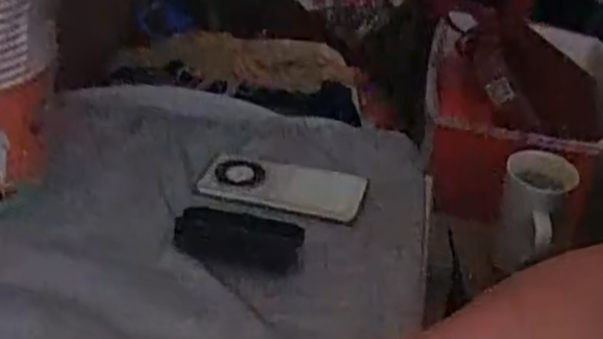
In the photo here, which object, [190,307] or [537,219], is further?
[537,219]

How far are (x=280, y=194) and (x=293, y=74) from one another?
41.3 centimetres

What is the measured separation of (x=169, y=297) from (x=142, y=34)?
622mm

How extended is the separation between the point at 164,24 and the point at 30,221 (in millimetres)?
471

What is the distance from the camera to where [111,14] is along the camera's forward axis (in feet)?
3.601

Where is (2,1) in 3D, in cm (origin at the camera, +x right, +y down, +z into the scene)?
(-22.6, -12.7, 57.4)

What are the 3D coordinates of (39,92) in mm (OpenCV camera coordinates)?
(-224, -66, 644)

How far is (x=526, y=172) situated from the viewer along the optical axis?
2.694 feet

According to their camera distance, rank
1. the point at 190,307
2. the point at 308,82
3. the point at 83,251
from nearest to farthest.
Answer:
1. the point at 190,307
2. the point at 83,251
3. the point at 308,82

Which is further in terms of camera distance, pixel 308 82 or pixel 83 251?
pixel 308 82

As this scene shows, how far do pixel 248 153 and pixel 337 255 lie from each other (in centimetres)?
15.8

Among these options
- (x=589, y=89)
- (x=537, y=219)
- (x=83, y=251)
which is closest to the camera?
(x=83, y=251)

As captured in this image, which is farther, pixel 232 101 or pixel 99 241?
pixel 232 101

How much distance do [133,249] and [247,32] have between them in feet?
1.676

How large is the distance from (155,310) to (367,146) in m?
0.301

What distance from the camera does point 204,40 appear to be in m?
1.048

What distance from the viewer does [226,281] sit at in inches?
23.73

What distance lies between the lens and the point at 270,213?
2.237 ft

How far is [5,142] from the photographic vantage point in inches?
25.00

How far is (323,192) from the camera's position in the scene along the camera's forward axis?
0.724m

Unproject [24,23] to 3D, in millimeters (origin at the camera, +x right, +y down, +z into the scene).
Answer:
(-220, -116, 601)

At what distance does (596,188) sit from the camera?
832 millimetres

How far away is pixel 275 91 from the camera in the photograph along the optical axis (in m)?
1.147
